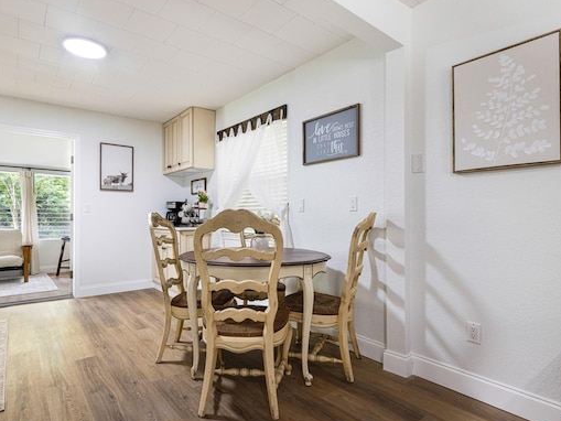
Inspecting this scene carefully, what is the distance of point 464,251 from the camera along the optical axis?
1994 mm

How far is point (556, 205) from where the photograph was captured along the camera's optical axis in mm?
1687

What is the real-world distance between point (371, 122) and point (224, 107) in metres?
2.30

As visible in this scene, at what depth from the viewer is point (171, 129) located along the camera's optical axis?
466 cm

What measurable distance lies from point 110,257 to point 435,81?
14.0 feet

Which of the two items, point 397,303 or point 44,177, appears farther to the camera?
point 44,177

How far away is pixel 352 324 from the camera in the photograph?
7.81 ft

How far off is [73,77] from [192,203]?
2.17m

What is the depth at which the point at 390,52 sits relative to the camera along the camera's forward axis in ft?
7.49

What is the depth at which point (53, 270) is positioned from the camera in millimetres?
6076

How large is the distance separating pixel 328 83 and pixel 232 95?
141 cm

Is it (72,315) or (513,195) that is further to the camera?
(72,315)

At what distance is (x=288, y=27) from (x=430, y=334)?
2347mm

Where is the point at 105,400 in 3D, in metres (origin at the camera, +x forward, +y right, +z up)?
(1.79, -1.00, -1.08)

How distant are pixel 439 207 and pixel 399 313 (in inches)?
28.9

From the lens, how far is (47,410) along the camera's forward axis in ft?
5.51

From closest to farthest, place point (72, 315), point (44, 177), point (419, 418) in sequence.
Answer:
point (419, 418)
point (72, 315)
point (44, 177)

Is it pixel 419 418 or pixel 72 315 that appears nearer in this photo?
pixel 419 418

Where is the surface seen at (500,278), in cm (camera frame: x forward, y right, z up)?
(186, 120, -37)

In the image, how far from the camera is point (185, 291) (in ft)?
8.17

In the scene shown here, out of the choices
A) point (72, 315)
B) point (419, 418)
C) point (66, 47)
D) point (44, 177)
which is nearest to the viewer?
point (419, 418)

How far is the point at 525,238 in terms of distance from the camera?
5.85 feet

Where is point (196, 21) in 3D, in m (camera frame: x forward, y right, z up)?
(2.32, -0.61, 1.36)
